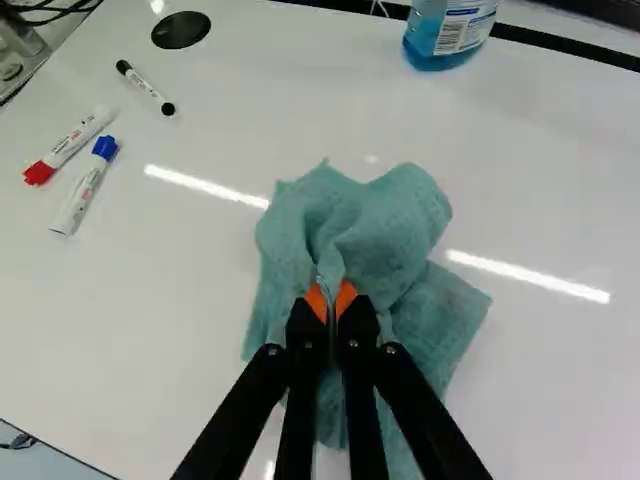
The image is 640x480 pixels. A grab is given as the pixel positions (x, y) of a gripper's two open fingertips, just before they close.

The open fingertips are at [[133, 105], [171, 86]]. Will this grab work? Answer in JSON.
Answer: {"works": true}

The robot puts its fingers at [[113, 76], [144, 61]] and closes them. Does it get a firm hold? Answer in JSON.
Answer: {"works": false, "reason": "off_balance"}

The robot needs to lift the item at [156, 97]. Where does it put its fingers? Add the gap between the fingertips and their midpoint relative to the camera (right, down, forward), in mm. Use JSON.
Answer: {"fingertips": [[135, 97], [157, 83]], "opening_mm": 35, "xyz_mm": [-239, -208, 307]}

